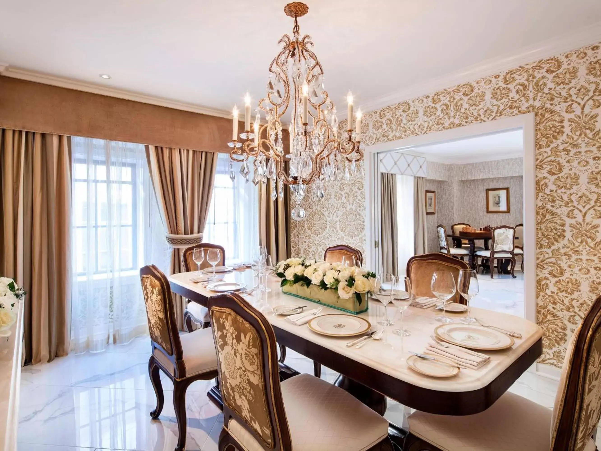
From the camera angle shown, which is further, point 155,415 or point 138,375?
point 138,375

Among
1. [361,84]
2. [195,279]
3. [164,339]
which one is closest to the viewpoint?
[164,339]

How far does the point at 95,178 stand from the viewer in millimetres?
3162

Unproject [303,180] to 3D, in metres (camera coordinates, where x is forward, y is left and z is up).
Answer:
(2.19, -0.02, 0.29)

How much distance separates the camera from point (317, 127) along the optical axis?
2129 mm

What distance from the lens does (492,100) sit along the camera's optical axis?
2756mm

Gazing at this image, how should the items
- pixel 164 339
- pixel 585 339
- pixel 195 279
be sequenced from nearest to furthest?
pixel 585 339 < pixel 164 339 < pixel 195 279

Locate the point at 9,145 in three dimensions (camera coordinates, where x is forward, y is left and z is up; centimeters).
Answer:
(270, 237, 65)

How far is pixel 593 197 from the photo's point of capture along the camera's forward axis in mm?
2332

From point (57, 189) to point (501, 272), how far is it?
764 centimetres

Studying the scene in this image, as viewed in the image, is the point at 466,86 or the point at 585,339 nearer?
the point at 585,339

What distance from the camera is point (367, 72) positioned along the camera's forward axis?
284cm

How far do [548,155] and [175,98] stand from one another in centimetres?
331

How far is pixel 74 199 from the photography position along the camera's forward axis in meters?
3.07

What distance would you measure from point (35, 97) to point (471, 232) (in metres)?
7.21

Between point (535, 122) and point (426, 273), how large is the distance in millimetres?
1421

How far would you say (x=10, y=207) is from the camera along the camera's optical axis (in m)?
2.71

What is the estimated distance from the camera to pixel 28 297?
112 inches

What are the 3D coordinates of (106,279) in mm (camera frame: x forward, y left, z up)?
(3251, 1887, -523)

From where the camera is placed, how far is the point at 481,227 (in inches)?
322

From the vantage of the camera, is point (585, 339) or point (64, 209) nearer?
point (585, 339)

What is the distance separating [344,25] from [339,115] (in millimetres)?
1829

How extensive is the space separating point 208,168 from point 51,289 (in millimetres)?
1888
